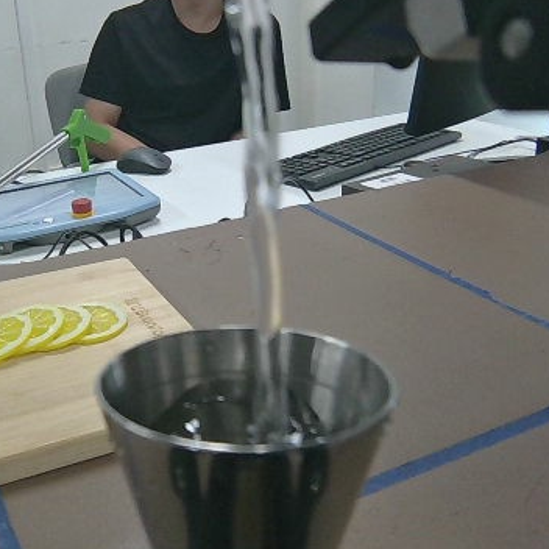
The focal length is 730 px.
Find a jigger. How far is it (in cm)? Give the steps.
Location: (242, 517)
Edge pixels: (125, 471), (367, 471)
Size in pixels = 367 - 125 = 242 px
True size ≈ 3.6 cm
Distance from the camera = focal length * true size / size in pixels = 730 * 3.6 / 242 = 10.9 cm
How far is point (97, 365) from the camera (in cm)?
46.8
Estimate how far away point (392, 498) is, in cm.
36.5
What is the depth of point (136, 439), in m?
0.101
